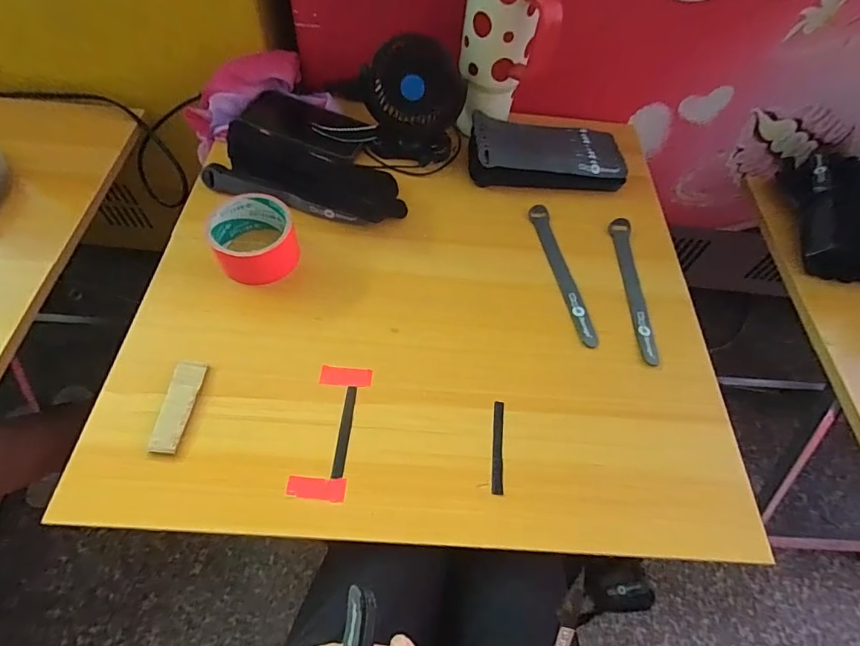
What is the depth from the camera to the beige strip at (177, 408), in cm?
39.7
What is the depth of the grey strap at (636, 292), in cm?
50.9
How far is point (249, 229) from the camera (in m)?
0.449
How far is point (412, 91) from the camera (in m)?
0.523
